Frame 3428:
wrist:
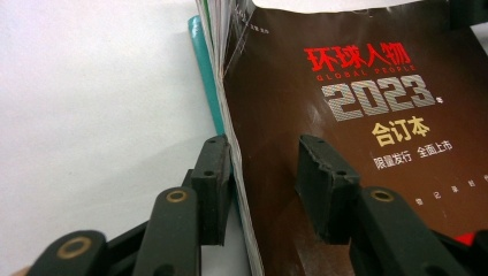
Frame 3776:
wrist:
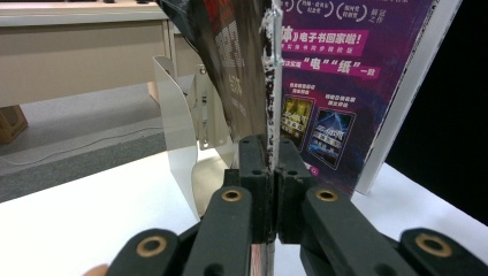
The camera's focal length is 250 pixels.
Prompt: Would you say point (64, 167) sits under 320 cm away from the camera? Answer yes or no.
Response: Yes.

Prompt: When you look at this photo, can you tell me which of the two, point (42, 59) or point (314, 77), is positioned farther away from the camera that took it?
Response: Point (42, 59).

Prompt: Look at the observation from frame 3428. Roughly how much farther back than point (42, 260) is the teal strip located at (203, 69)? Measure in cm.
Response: About 6.7 cm.

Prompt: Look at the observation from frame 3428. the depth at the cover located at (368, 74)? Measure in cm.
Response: About 14.7 cm.

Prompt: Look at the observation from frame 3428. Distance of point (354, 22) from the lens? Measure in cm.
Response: About 16.8 cm.

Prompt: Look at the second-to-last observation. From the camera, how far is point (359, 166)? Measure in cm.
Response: About 10.9 cm.

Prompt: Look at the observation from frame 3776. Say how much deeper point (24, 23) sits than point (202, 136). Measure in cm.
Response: About 66.2 cm.

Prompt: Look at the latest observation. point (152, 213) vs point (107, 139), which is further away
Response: Point (107, 139).

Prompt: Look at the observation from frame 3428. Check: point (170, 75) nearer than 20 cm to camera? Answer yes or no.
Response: Yes.

